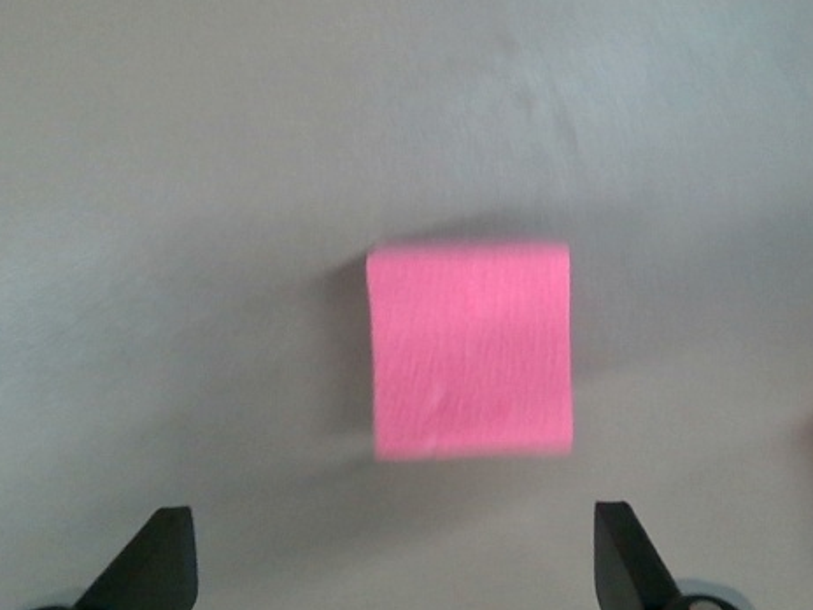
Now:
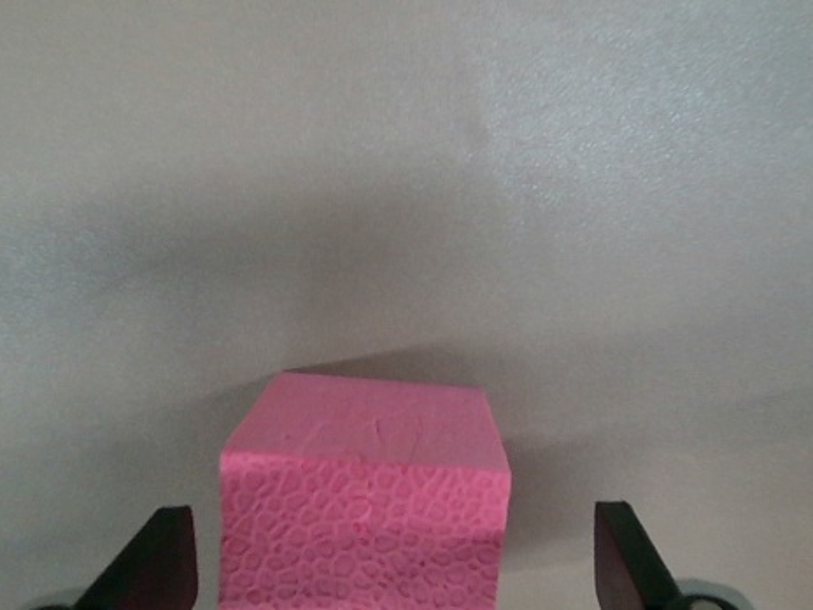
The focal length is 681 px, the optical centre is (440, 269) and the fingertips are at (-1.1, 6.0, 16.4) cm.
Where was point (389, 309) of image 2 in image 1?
[459, 195]
